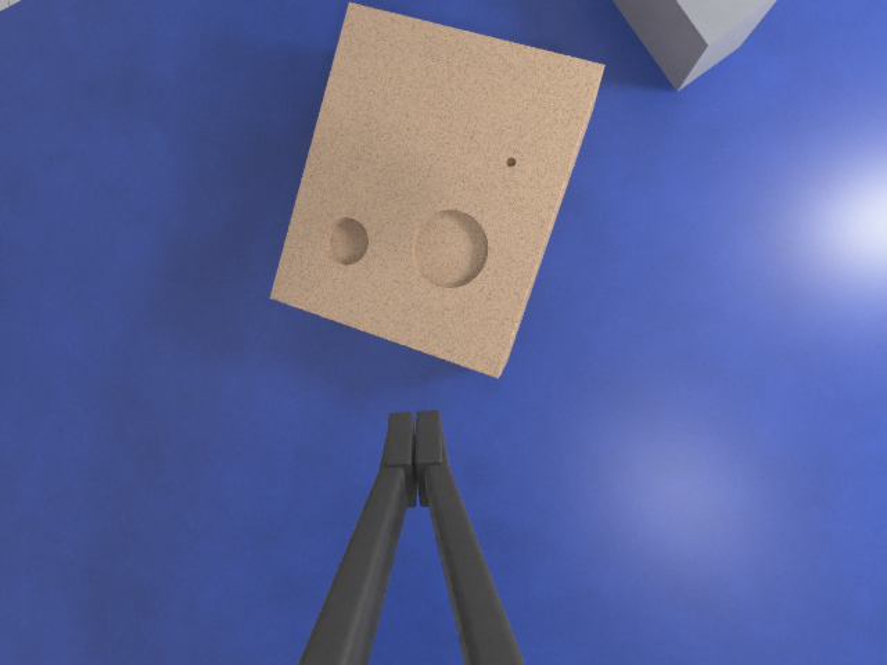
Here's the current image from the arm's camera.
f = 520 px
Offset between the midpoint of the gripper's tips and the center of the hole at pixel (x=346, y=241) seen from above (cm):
12
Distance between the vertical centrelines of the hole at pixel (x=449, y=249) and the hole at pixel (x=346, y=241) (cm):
7
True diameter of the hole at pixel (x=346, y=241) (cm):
3
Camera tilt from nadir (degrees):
12
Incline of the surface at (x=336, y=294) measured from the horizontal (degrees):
0
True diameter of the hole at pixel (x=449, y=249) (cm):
5
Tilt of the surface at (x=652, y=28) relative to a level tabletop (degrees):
90
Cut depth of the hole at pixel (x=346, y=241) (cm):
1
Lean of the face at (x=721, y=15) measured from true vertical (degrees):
90
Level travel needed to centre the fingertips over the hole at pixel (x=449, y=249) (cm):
7
